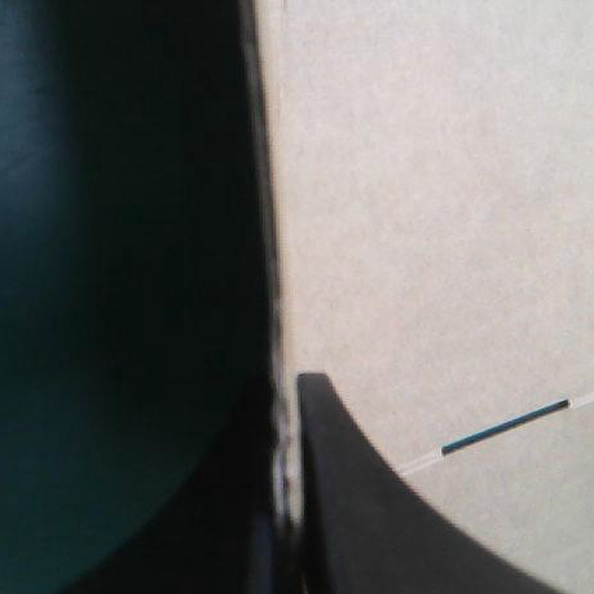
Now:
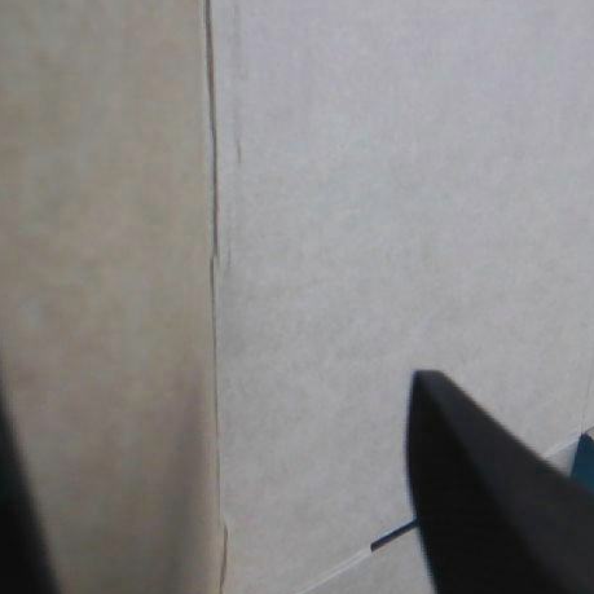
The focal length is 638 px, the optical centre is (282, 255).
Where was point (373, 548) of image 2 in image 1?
[444, 452]
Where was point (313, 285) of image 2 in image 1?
[366, 149]
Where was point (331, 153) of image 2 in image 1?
[378, 9]
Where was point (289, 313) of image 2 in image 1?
[342, 176]
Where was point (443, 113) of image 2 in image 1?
out of view
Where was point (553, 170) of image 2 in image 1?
out of view
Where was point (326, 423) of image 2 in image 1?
[387, 303]
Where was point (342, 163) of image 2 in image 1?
[390, 21]
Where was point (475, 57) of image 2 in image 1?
out of view
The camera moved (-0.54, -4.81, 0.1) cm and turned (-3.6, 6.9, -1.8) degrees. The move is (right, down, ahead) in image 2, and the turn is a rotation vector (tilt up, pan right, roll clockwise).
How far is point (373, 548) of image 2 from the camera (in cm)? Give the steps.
Match in image 1: (444, 452)
Lens distortion: small
Corrected for the turn = (444, 452) rotated by (3.6, -6.9, 1.8) degrees = (357, 409)
Parallax in y = 409 - 548 = -139 px
Pixels from centre = 409 - 255 = 154 px
Depth = (focal length × move down - pixels from centre × move ahead) / parallax = (638 × (-4.81) - 154 × 0.1) / (-139) = (-3068.78 - 15.4) / (-139) = -3084.18 / (-139) = 22.2 cm
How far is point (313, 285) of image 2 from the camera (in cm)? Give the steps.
Match in image 1: (366, 149)
Lens distortion: small
Corrected for the turn = (366, 149) rotated by (3.6, -6.9, 1.8) degrees = (293, 110)
Parallax in y = 110 - 285 = -175 px
Pixels from centre = 110 - 255 = -145 px
Depth = (focal length × move down - pixels from centre × move ahead) / parallax = (638 × (-4.81) - (-145) × 0.1) / (-175) = (-3068.78 - (-14.5)) / (-175) = -3054.28 / (-175) = 17.5 cm
